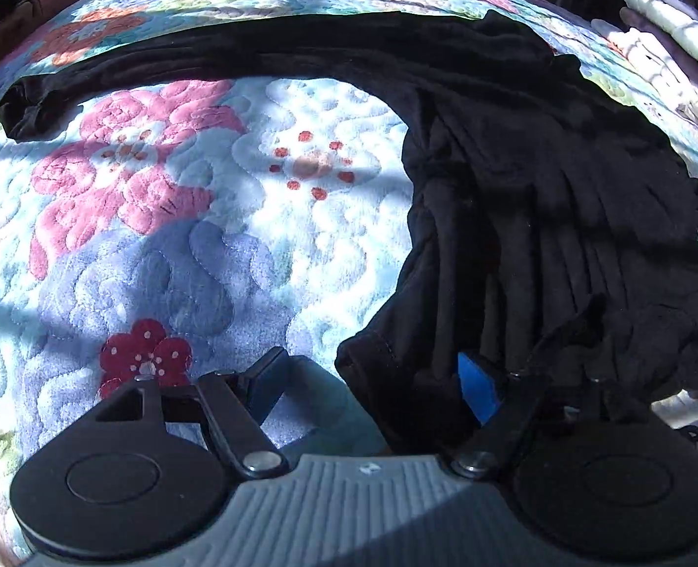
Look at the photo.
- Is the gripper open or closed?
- Open
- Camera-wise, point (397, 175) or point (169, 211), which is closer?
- Point (169, 211).
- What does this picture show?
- A black long-sleeved garment lies spread out on a colorful floral quilt, with a gripper's two fingers in the foreground.
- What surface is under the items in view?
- A quilt with a flower pattern
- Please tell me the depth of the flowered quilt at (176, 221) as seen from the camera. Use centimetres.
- 17.3 cm.
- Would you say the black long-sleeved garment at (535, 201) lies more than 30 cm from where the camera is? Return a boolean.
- False
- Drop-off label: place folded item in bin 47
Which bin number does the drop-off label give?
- Bin 47
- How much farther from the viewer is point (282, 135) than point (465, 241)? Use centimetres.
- 3.6 cm.
